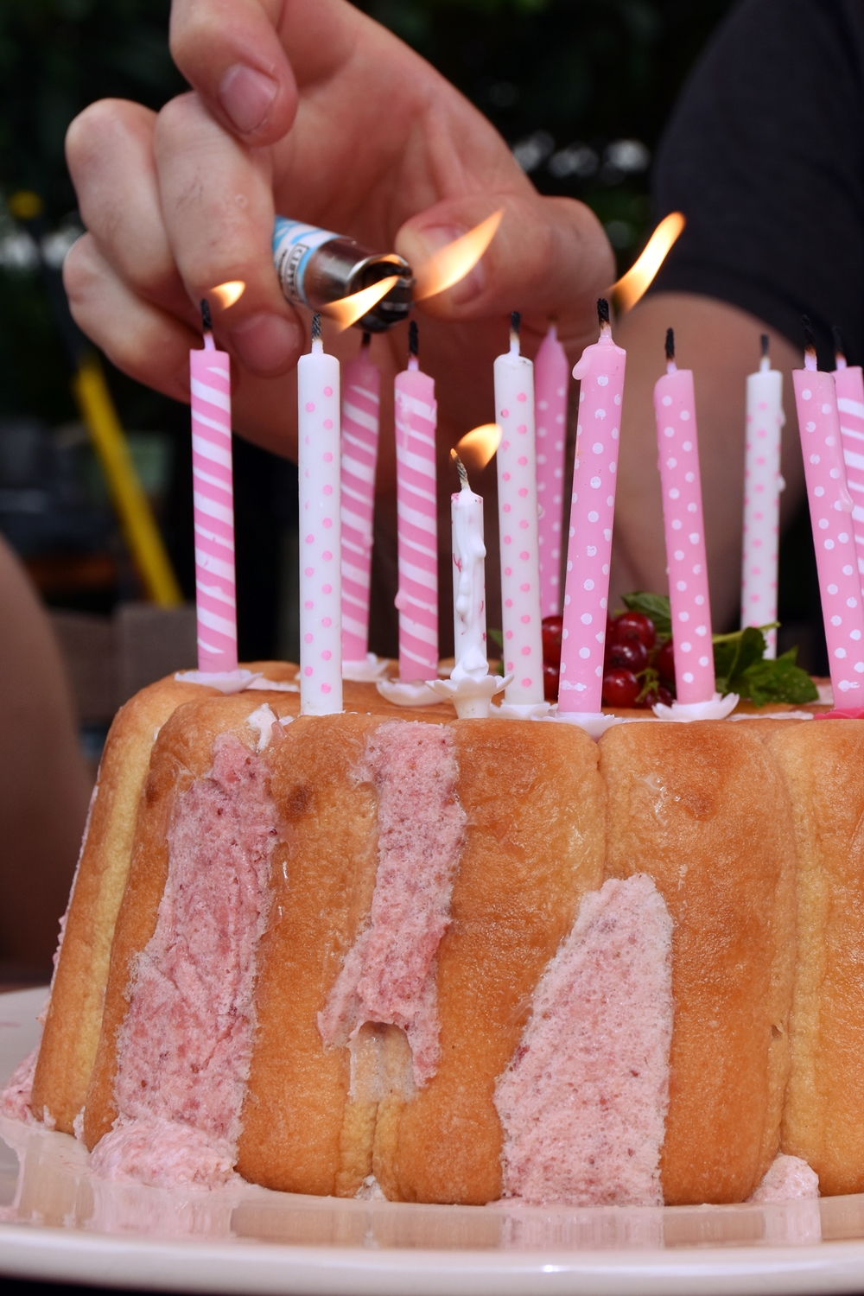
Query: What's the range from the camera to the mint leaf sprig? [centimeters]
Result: Roughly 36.7 centimeters.
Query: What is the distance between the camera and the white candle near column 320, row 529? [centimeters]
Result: Roughly 32.2 centimeters from the viewpoint.
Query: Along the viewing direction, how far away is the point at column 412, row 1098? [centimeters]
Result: That's 29.7 centimeters.
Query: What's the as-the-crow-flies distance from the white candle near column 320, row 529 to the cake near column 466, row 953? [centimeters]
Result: Around 7.6 centimeters, point to point.
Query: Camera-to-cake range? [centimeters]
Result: The depth is 29.7 centimeters.
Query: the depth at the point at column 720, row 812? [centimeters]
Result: It's roughly 29.9 centimeters from the lens.
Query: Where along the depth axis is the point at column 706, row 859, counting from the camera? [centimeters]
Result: I'd say 29.7 centimeters.
